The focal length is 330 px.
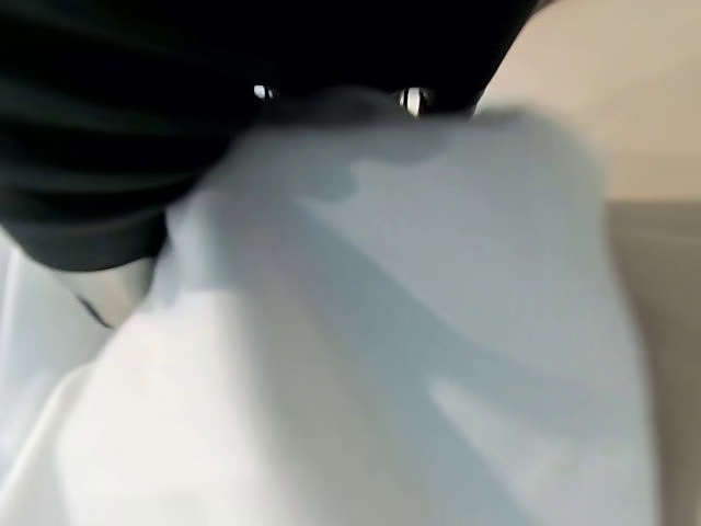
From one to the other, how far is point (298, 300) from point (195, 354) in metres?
0.030

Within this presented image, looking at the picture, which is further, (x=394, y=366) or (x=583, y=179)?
(x=583, y=179)

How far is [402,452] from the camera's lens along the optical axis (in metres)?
0.083

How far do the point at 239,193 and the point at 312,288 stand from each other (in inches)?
1.21

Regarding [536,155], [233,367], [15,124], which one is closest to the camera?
[15,124]

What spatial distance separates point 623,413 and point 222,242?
0.124m

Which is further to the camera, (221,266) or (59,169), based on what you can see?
(221,266)

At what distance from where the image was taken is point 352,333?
0.089 m

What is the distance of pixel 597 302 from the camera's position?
10.8 centimetres

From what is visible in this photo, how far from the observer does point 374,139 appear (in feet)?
0.309

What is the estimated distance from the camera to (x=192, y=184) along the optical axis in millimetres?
77

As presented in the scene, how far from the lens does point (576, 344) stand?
0.332 ft

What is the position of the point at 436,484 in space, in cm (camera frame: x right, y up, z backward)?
(2.4, -5.2, -8.2)

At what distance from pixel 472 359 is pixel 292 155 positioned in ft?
0.247

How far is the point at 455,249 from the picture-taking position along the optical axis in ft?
0.327

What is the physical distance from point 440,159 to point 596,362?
0.078 m

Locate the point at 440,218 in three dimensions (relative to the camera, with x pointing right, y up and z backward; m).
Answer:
(0.030, 0.017, -0.101)

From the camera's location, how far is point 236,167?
84mm

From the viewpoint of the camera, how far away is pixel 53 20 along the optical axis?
38 millimetres

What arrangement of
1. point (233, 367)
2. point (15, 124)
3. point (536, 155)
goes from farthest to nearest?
point (536, 155) > point (233, 367) > point (15, 124)

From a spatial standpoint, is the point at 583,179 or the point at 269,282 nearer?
the point at 269,282

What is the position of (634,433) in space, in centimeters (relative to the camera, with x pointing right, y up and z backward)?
(8.5, -4.6, -9.5)

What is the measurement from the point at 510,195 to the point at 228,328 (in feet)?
0.329
